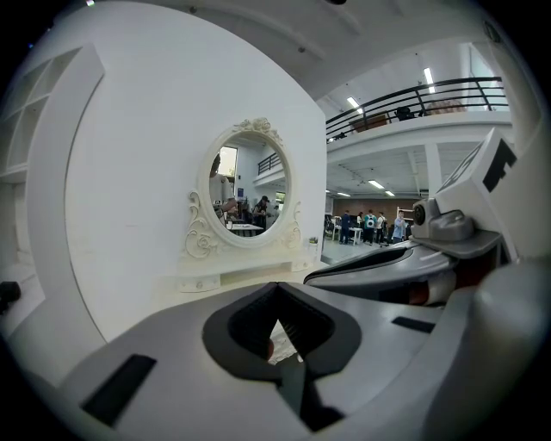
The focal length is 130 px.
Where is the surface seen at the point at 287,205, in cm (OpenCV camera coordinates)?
(7.0, -8.7, 76.5)

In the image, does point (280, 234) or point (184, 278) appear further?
point (280, 234)

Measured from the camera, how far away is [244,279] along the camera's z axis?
0.592 metres

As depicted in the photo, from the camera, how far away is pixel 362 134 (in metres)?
1.917

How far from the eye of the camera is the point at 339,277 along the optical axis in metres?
0.083

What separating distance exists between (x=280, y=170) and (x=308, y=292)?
74.8 centimetres

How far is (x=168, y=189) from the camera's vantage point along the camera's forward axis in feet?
1.498

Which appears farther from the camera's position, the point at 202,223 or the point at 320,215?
the point at 320,215

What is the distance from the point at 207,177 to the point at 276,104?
24.92 inches

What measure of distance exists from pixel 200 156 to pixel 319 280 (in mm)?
647

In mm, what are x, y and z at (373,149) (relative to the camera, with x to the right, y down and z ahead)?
(1751, -1280, 1855)

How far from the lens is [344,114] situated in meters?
2.259

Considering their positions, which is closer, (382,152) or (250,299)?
(250,299)

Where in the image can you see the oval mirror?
[250, 181]

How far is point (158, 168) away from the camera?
1.393 ft

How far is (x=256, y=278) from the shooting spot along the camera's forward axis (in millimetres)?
611

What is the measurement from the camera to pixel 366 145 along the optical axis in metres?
1.955

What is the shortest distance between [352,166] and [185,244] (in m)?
4.362
